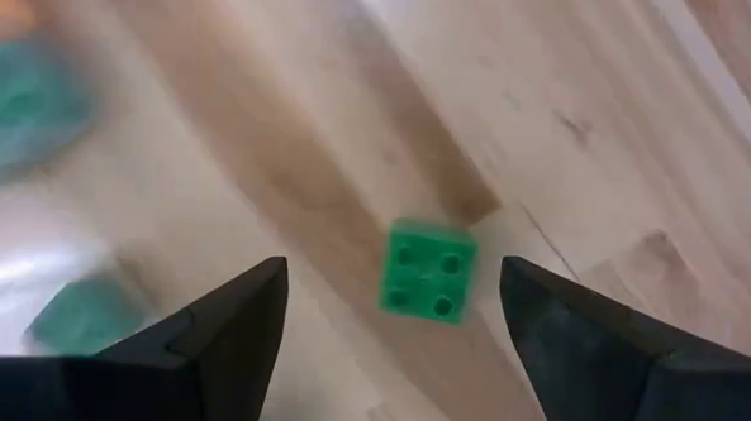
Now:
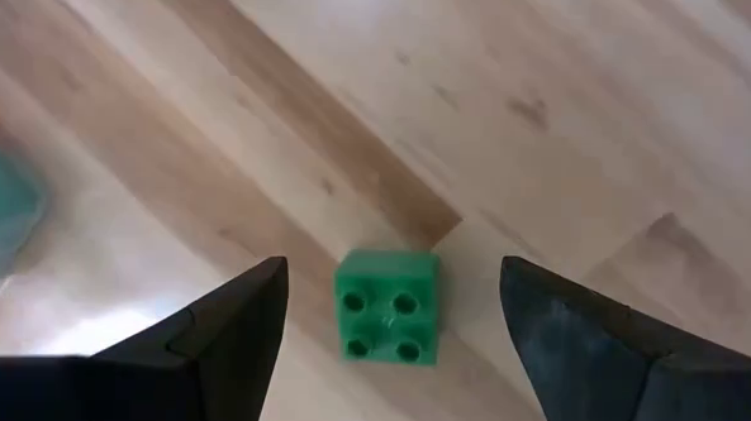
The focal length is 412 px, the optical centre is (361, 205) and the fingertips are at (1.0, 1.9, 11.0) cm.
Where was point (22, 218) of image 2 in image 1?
[68, 126]
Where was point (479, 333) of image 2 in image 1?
[490, 310]
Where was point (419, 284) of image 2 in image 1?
[466, 250]
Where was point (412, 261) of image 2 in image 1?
[454, 234]
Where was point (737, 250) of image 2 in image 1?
[704, 269]
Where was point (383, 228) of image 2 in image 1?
[430, 203]
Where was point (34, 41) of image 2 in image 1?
out of view
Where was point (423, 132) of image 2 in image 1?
[486, 127]
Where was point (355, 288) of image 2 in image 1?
[410, 244]
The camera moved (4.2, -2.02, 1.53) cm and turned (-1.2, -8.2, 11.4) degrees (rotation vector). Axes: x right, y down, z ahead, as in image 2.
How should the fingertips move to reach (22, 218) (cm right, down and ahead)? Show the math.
Match in image 1: (68, 126)
Lens distortion: small
Without the rotation = (68, 126) rotated by (1.2, 8.2, -11.4) degrees = (139, 173)
Shift in x = 139 − 22 = 117 px
Pixels from centre = 139 − 361 = -222 px
Depth = (focal length × move right − pixels from centre × move ahead) / shift = (412 × 4.2 − (-222) × 1.53) / 117 = (1730.4 − (-339.66)) / 117 = 2070.06 / 117 = 17.7 cm
Right of the camera ≈ -14.8 cm
Down from the camera ≈ 0.5 cm
Offset = (right, down, depth) − fingertips = (-14.8, 0.5, 17.7) − (1.0, 1.9, 11.0) = (-15.8, -1.4, 6.7) cm
Between the fingers? no
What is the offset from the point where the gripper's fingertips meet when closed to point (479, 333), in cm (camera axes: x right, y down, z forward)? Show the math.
Match in image 1: (490, 310)
Lens distortion: small
Without the rotation = (490, 310) rotated by (1.2, 8.2, -11.4) degrees = (576, 272)
Shift in x = 576 − 479 = 97 px
Pixels from centre = 576 − 361 = 215 px
Depth = (focal length × move right − pixels from centre × move ahead) / shift = (412 × 4.2 − 215 × 1.53) / 97 = (1730.4 − 328.95) / 97 = 1401.45 / 97 = 14.4 cm
Right of the camera = (x − centre x) × depth / focal length = (479 − 361) × 14.4 / 412 = 4.1 cm
Down from the camera = (y − centre y) × depth / focal length = (333 − 205) × 14.4 / 412 = 4.5 cm
Offset = (right, down, depth) − fingertips = (4.1, 4.5, 14.4) − (1.0, 1.9, 11.0) = (3.1, 2.6, 3.4) cm
Between the fingers? no
